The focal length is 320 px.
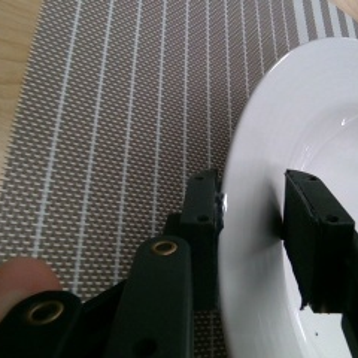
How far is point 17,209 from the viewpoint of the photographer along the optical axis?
108mm

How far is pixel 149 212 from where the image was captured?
12.7 centimetres

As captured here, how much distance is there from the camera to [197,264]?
0.250ft

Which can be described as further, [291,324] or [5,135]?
[5,135]

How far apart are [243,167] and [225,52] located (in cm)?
10.8

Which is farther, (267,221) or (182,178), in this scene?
(182,178)

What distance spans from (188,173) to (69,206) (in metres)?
0.049

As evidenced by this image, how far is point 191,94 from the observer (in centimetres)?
15.4

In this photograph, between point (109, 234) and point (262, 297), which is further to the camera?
point (109, 234)

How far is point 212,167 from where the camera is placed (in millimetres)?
147

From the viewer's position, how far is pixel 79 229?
0.114 m

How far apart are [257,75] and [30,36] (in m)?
0.114

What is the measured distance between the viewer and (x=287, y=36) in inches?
8.24

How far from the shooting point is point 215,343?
0.395 ft

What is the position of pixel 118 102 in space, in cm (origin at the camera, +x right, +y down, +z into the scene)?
(-2.4, -3.1, 13.5)

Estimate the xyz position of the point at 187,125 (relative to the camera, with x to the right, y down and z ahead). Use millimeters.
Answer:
(4, -24, 147)

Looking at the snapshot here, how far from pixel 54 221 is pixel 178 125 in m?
0.064
